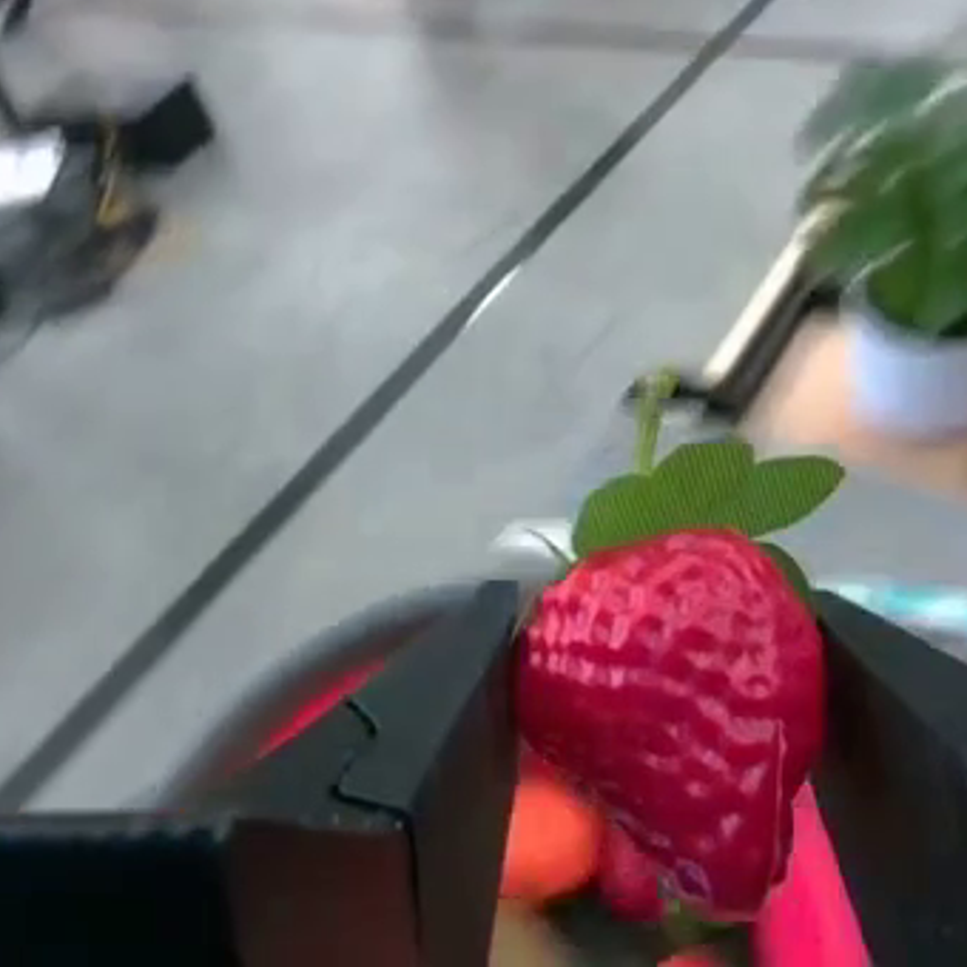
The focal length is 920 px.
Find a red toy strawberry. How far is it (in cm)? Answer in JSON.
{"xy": [669, 655], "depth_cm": 8.3}
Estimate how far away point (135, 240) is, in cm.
270.6
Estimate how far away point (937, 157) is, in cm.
40.9
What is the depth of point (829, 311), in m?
0.67
